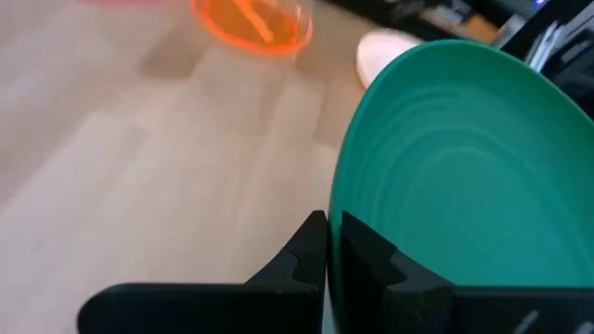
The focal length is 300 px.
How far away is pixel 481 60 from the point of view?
17.3 centimetres

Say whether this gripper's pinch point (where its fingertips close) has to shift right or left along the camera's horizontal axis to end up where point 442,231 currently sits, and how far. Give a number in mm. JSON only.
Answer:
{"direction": "right", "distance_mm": 64}

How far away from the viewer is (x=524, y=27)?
18.56 inches

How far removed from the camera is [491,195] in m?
0.174

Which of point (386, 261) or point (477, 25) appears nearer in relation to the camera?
point (386, 261)

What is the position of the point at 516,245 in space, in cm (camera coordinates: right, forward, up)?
(12.3, 16.8, -4.3)

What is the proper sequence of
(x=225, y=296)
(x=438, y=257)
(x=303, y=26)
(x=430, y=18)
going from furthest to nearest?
(x=430, y=18) > (x=303, y=26) > (x=438, y=257) > (x=225, y=296)

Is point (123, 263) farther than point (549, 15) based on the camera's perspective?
No

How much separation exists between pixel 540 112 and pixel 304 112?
207mm

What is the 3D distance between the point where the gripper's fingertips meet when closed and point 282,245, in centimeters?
14.1

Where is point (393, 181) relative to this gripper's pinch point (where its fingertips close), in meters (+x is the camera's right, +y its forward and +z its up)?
(0.037, 0.041, 0.013)

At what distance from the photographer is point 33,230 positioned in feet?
0.625

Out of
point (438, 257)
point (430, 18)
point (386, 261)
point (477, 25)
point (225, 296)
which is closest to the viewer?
point (225, 296)

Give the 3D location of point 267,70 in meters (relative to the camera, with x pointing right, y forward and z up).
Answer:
(-0.037, 0.349, 0.115)

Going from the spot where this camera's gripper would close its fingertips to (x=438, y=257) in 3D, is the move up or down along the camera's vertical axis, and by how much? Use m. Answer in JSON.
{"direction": "down", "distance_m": 0.024}

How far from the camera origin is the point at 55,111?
0.775ft

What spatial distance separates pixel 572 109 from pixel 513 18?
620 mm

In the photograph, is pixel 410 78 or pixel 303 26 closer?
pixel 410 78

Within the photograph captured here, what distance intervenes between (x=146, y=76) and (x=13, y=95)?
0.098 meters

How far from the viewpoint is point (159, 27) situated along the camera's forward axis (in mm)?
326

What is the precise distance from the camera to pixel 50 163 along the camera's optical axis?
21.5cm

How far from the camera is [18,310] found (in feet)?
0.554

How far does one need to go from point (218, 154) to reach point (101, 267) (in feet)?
0.396

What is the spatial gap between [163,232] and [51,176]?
88 millimetres

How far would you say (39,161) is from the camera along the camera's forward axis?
213 mm

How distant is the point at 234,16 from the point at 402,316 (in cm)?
41.2

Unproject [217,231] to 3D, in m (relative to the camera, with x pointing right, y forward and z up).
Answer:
(-0.063, 0.230, -0.047)
